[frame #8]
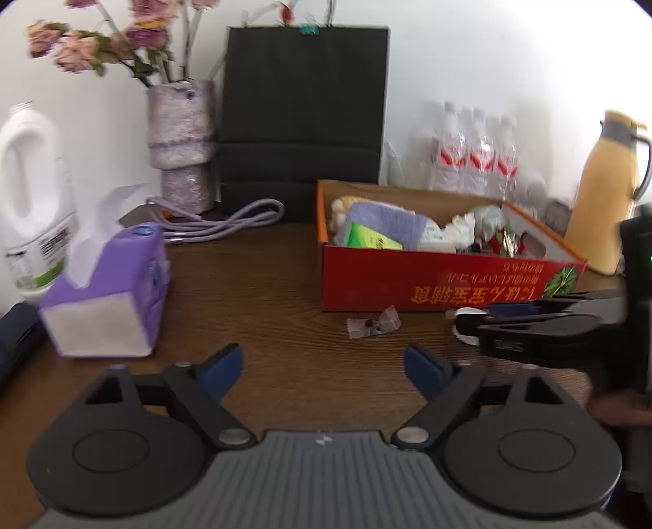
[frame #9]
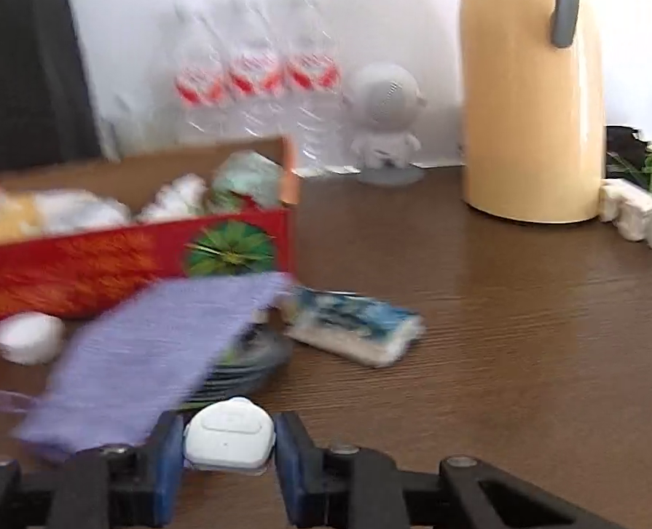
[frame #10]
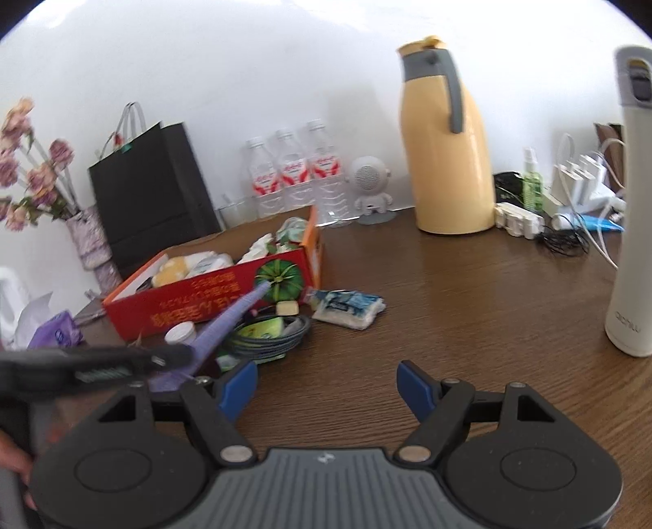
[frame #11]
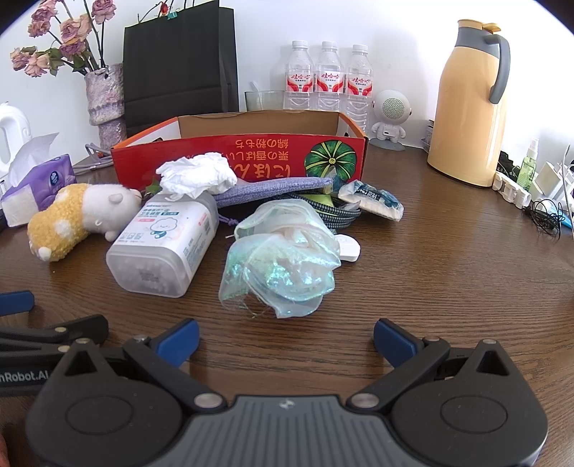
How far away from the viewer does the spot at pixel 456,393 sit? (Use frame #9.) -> The camera is 26.5 centimeters from the spot at pixel 456,393.
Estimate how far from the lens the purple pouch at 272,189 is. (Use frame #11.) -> Approximately 21.9 centimeters.
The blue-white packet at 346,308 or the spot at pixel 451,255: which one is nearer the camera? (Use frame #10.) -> The blue-white packet at 346,308, it seems.
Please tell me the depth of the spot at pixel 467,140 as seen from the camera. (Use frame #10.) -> The depth is 35.7 centimeters.
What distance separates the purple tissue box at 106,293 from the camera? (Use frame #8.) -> Looks like 18.2 centimeters.
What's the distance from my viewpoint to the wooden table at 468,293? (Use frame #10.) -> About 29.4 centimeters.
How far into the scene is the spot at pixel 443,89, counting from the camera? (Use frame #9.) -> 62.6 centimeters or so.
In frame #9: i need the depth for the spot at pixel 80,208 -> About 45.0 centimeters from the camera.
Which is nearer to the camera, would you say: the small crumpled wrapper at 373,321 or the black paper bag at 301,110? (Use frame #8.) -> The small crumpled wrapper is nearer.
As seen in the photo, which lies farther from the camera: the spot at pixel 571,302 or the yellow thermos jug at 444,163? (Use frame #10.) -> That would be the yellow thermos jug at 444,163.
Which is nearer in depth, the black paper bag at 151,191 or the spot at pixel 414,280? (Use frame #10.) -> The spot at pixel 414,280, I think.
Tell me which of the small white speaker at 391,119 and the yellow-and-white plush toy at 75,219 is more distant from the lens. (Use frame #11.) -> The small white speaker is the farther one.
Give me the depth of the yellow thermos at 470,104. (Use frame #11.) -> Somewhere near 30.5 centimeters.
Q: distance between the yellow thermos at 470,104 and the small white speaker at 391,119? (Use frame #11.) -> Roughly 19.2 centimeters in a straight line.
